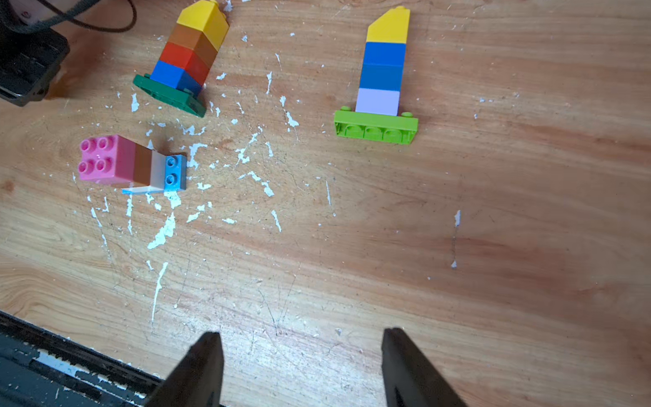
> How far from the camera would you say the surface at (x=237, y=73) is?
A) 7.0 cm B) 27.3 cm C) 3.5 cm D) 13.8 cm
B
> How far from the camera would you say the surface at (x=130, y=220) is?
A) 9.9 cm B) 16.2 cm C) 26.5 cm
C
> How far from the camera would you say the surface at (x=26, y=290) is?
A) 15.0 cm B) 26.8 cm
B
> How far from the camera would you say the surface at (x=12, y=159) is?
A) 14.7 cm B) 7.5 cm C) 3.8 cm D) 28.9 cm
D
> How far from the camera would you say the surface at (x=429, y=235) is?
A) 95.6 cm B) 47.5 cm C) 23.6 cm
C
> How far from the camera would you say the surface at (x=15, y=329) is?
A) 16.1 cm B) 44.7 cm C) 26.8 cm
C
